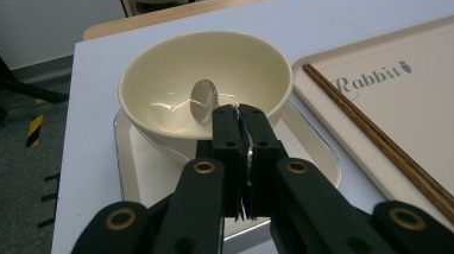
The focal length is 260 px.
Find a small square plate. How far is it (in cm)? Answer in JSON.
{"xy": [136, 171], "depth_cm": 20.8}
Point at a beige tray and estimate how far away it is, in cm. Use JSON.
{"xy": [408, 105], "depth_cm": 23.1}
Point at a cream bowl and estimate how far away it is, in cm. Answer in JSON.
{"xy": [164, 82], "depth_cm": 22.6}
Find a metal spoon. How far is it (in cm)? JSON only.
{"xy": [203, 100], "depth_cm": 22.6}
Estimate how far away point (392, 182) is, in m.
0.18
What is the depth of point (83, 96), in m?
0.28
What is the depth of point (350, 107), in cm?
22.9
